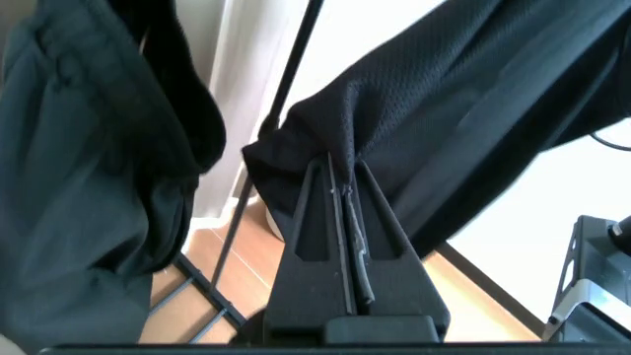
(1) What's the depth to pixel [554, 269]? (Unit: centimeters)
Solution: It's about 141 cm away.
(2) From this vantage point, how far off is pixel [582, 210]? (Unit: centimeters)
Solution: Depth: 124 cm.
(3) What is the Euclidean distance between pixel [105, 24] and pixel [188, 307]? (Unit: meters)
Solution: Roughly 1.12 m.
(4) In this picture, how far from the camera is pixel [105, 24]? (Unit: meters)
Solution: Depth: 0.16 m.
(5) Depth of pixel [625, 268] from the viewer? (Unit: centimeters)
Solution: About 51 cm.
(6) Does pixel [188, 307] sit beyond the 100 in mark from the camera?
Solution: no
